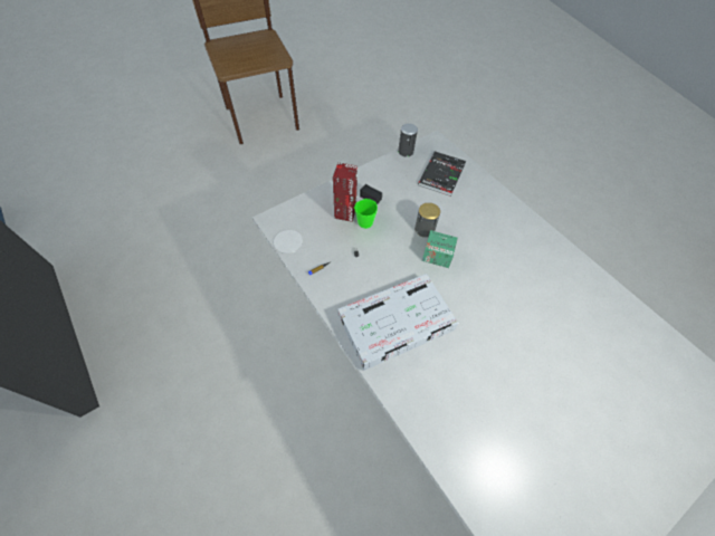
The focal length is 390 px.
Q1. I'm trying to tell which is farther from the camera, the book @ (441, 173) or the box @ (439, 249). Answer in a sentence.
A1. From the camera's viewpoint, the farther of the book @ (441, 173) and the box @ (439, 249) is the book.

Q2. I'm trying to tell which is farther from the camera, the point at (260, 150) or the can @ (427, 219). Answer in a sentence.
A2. From the camera's viewpoint, the farther of the point at (260, 150) and the can @ (427, 219) is the point at (260, 150).

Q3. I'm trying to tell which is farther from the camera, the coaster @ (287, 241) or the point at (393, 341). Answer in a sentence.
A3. From the camera's viewpoint, the farther of the coaster @ (287, 241) and the point at (393, 341) is the coaster @ (287, 241).

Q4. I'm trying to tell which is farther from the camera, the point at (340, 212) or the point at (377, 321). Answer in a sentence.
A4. From the camera's viewpoint, the farther of the point at (340, 212) and the point at (377, 321) is the point at (340, 212).

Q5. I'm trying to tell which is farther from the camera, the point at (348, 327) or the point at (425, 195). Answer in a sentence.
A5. From the camera's viewpoint, the farther of the point at (348, 327) and the point at (425, 195) is the point at (425, 195).

